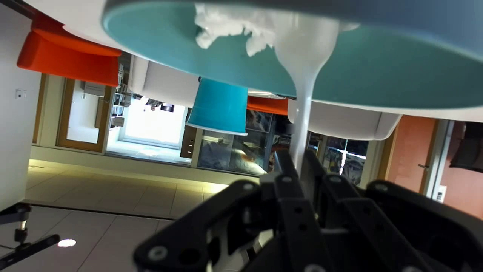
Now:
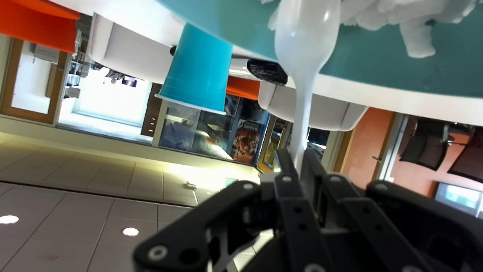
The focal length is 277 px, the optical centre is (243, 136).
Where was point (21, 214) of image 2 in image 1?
[78, 237]
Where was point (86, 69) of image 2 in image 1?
[128, 99]
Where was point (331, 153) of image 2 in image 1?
[372, 164]
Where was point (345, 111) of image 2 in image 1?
[378, 120]
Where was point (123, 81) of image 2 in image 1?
[162, 107]
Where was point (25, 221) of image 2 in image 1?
[81, 244]
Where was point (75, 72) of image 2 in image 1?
[119, 103]
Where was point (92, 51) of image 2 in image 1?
[132, 84]
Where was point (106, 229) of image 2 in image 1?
hidden
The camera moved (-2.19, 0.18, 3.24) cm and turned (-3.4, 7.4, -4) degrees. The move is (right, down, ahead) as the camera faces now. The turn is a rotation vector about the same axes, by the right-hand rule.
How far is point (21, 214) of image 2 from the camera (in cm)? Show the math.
In image 1: (78, 237)
Lens distortion: small
With the camera's turn undone = (78, 237) rotated by (3.4, -7.4, 4) degrees = (22, 213)
Parallax in x = 22 − 21 = 1 px, too small to triangulate
Depth ≈ 319.0 cm
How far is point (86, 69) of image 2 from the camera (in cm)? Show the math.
In image 1: (128, 99)
Lens distortion: small
With the camera's turn undone = (128, 99) rotated by (3.4, -7.4, 4) degrees = (86, 69)
Parallax in x = 86 − 86 = 0 px, too small to triangulate
Depth ≈ 581.1 cm
